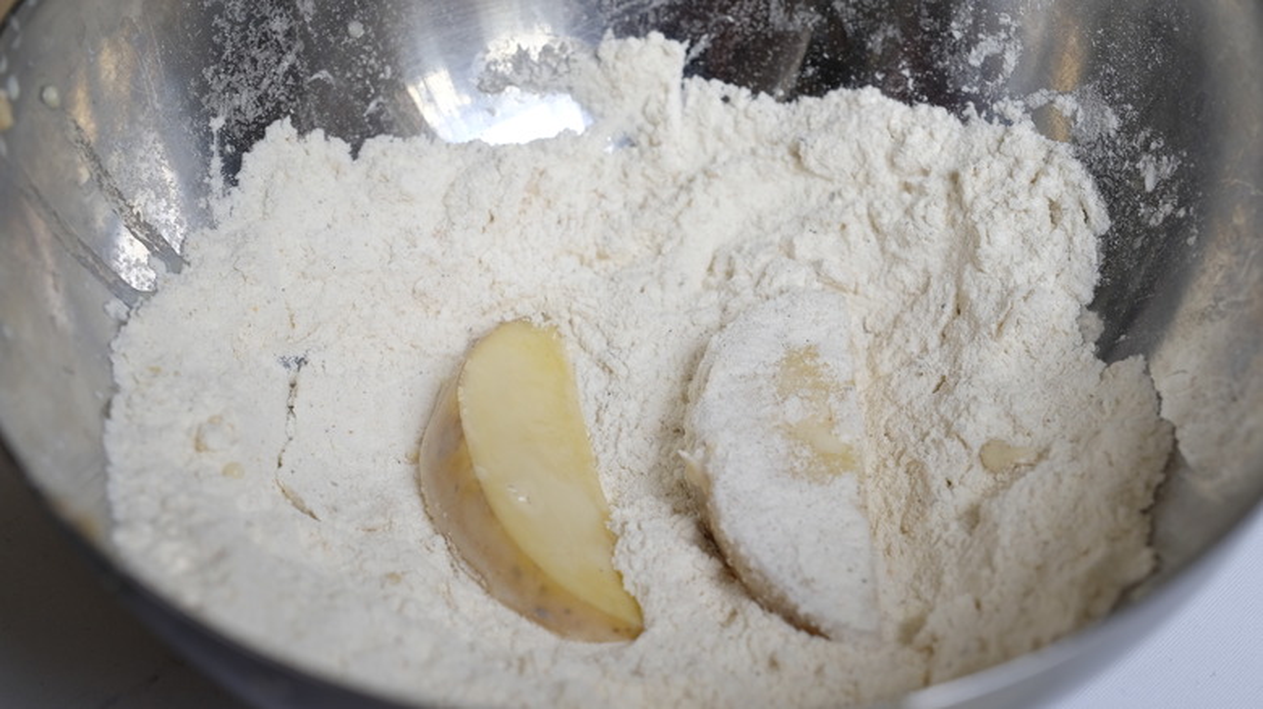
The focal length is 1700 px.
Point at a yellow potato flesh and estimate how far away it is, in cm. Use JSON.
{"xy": [527, 488], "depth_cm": 37.3}
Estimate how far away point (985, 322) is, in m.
0.392
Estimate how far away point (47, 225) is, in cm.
37.0
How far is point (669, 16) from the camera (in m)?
0.452
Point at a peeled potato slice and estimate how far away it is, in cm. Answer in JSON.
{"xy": [787, 463], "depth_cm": 37.3}
